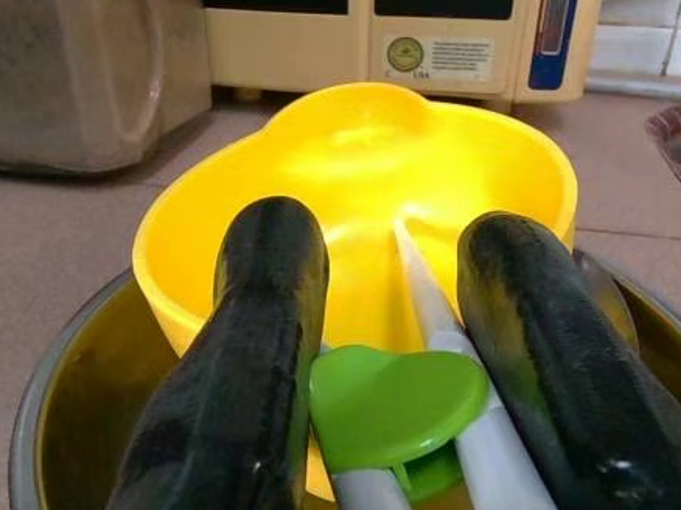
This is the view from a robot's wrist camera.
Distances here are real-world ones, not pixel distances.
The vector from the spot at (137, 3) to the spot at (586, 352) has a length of 25.8 cm.
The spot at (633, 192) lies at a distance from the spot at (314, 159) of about 18.4 cm.
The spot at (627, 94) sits 42.9 cm from the camera.
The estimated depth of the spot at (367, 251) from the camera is 20.2 cm.
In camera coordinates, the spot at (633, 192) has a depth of 30.7 cm.
